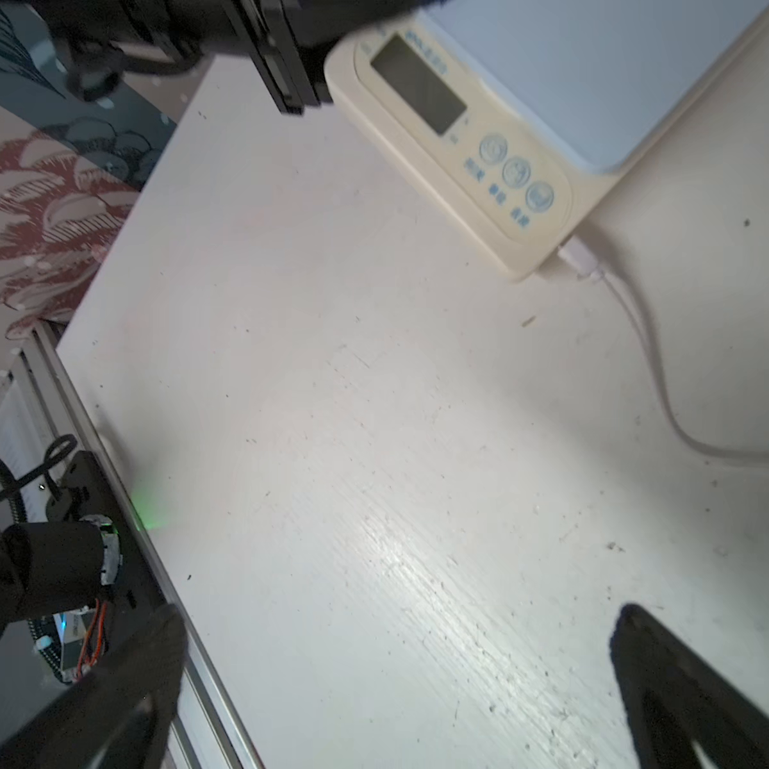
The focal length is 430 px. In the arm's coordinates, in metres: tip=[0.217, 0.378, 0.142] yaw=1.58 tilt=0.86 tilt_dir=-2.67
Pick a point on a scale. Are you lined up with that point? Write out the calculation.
Scale: pixel (516, 100)
Spot straight below the gripper: (525, 566)
Error right in the picture ≈ 0.025 m, after correcting for the viewing angle (in raw pixels, the point is left of the landing spot)
Error up in the picture ≈ 0.183 m
Picture right, in the arm's axes = (cos(yaw), sin(yaw)) = (cos(1.58), sin(1.58)) = (-0.009, 1.000)
Picture up, in the arm's axes = (-sin(yaw), cos(yaw)) = (-1.000, -0.009)
Move = error right × picture right + error up × picture up = 0.025 × (-0.009, 1.000) + 0.183 × (-1.000, -0.009) = (-0.183, 0.023) m
Goal = tip + move = (0.217, 0.378) + (-0.183, 0.023) = (0.034, 0.401) m
Length of the move = √((-0.183)² + 0.023²) = 0.184 m
Lined up (within 0.02 m)? 0.184 ≥ 0.02, so no
